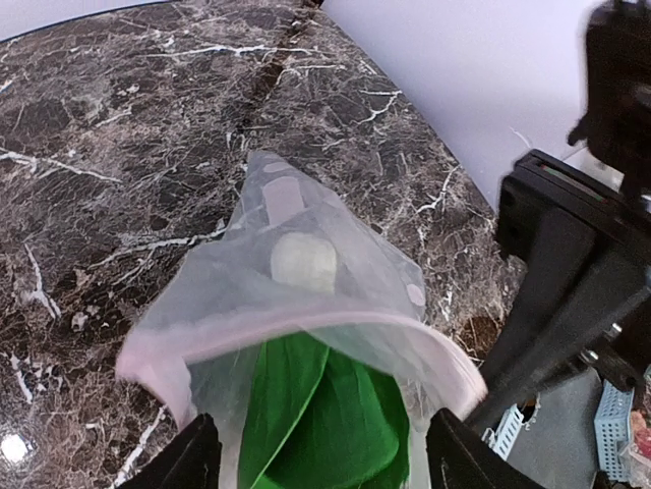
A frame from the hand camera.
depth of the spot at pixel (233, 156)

35.9 cm.

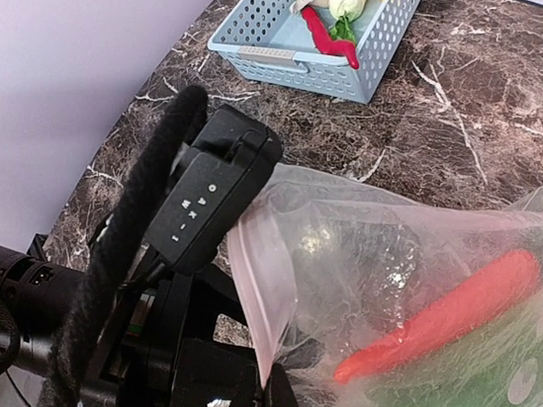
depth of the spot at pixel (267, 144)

9.7 cm.

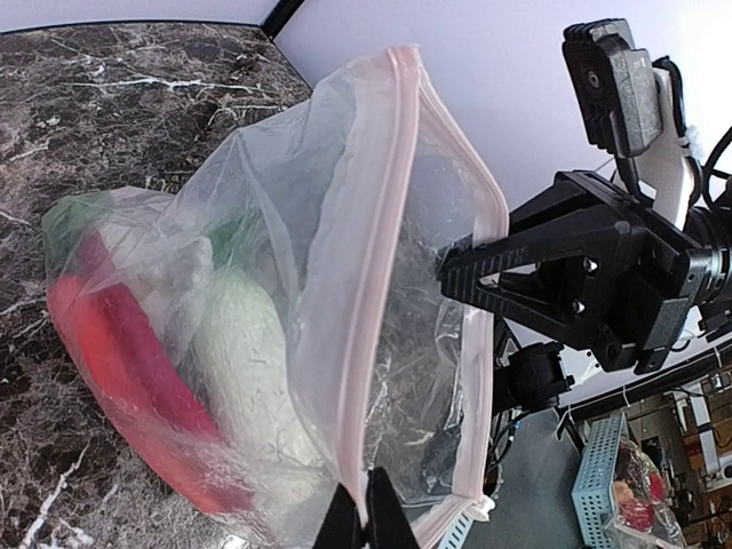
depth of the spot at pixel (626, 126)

11.3 cm.

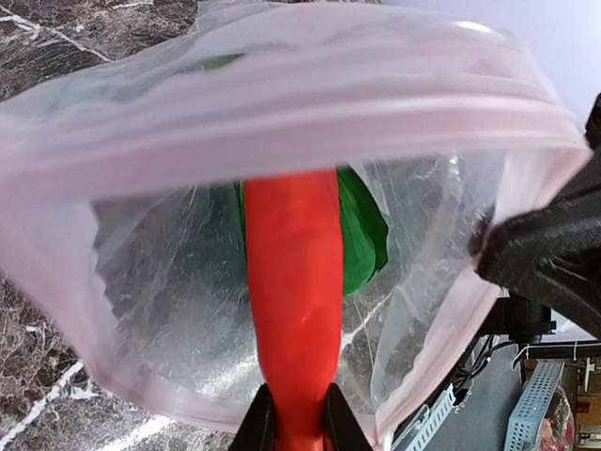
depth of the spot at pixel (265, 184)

10.9 cm.

